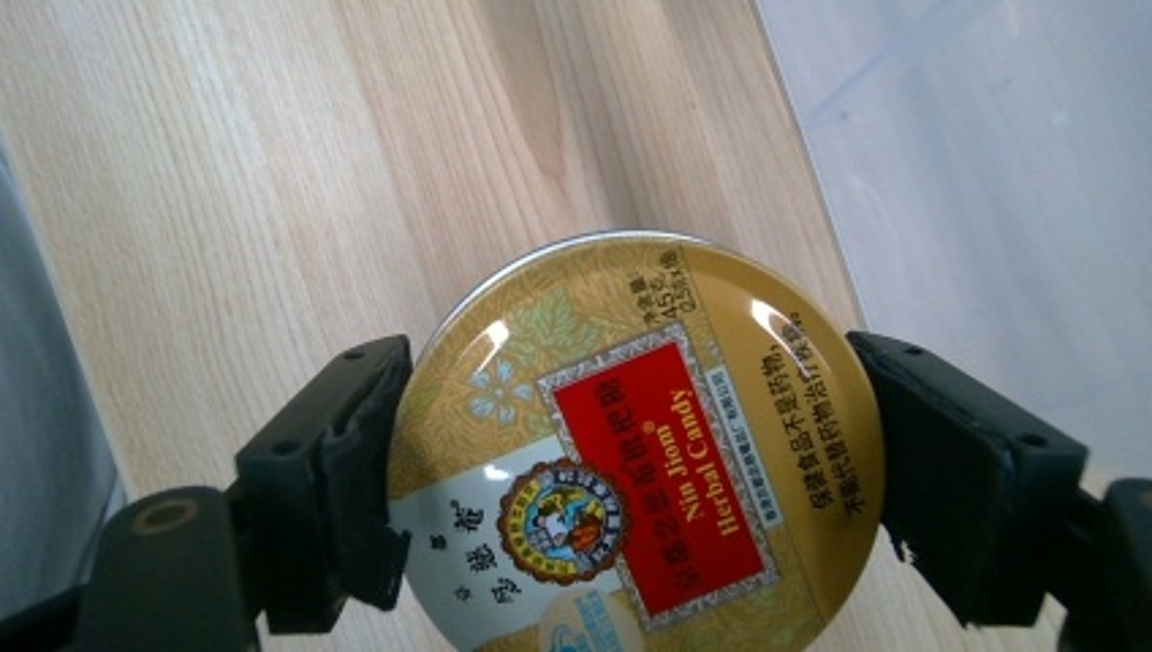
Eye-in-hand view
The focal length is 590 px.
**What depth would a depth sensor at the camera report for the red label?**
7.1cm

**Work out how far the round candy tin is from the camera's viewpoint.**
7.2cm

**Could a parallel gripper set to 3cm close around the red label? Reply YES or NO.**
YES

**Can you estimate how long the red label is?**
3.1cm

